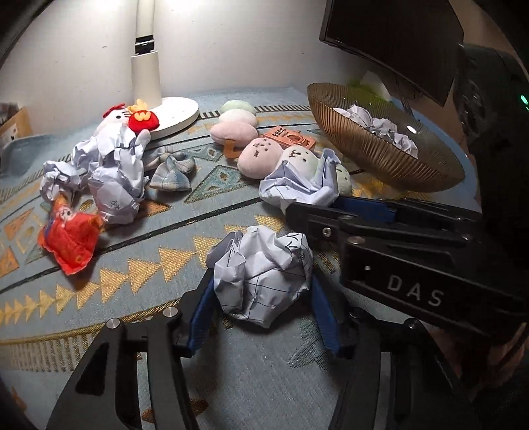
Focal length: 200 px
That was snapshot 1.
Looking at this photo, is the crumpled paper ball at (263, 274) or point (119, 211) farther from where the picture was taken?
point (119, 211)
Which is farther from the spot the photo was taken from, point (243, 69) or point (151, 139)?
point (243, 69)
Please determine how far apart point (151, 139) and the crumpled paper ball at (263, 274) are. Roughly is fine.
about 9 in
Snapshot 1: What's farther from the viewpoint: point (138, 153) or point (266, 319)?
point (138, 153)
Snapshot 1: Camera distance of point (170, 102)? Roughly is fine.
about 11 in
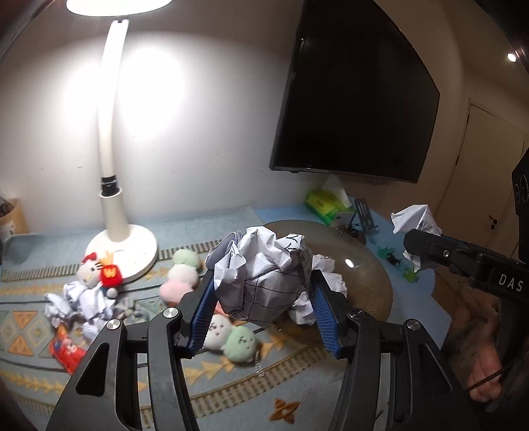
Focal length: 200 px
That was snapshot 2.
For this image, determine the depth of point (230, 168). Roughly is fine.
about 18 in
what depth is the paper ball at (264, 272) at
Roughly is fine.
about 4 in
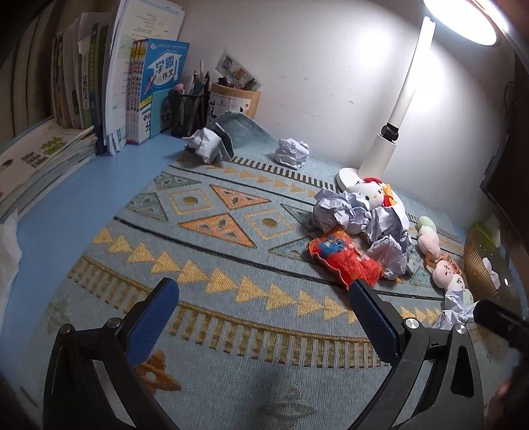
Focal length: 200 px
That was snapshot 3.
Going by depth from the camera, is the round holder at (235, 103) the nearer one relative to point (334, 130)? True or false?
true
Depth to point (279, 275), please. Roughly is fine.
about 7 in
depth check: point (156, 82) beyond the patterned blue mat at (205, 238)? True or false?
true
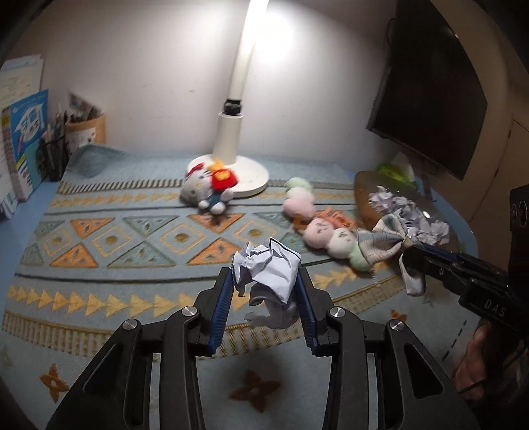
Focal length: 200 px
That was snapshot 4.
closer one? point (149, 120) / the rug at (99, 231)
the rug at (99, 231)
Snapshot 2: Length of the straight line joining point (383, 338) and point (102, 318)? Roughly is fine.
about 11 in
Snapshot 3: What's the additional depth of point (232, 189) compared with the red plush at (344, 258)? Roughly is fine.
about 3 in
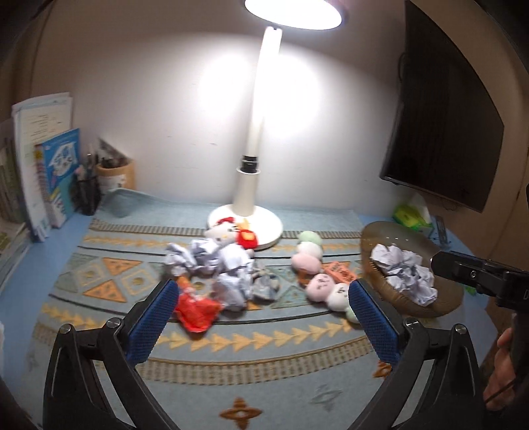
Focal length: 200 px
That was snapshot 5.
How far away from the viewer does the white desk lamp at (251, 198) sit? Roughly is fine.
about 17 in
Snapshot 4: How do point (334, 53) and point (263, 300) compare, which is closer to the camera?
point (263, 300)
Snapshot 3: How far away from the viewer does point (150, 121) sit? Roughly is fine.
about 12 in
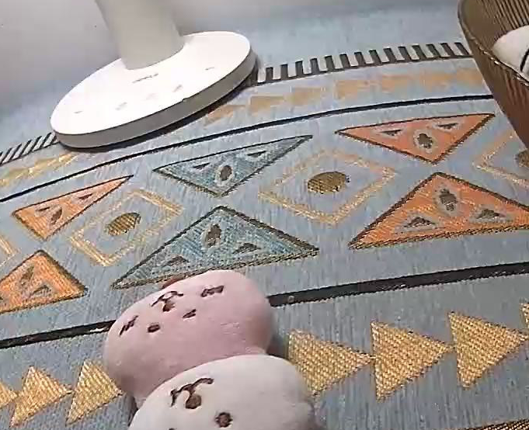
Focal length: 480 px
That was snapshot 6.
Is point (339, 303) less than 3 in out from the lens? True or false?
false
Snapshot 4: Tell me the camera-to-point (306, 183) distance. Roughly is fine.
about 14 in
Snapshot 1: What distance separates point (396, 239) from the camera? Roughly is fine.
about 3 in
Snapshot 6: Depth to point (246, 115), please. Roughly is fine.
about 11 in
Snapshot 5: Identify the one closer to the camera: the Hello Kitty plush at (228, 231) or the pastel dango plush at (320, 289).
the pastel dango plush
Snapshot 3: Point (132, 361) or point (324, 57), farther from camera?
point (324, 57)
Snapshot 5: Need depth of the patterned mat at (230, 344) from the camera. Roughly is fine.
about 8 in
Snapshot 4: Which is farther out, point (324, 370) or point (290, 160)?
point (290, 160)
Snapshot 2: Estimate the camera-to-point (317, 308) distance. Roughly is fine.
about 4 in
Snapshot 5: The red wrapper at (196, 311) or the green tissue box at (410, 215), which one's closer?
the red wrapper
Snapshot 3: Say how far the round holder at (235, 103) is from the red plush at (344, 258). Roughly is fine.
about 12 in
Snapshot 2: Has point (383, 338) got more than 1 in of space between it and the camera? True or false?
true
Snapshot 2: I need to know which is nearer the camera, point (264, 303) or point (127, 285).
point (264, 303)
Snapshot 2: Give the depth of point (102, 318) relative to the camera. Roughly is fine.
about 7 in
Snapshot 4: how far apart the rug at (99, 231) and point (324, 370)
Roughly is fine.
about 12 in
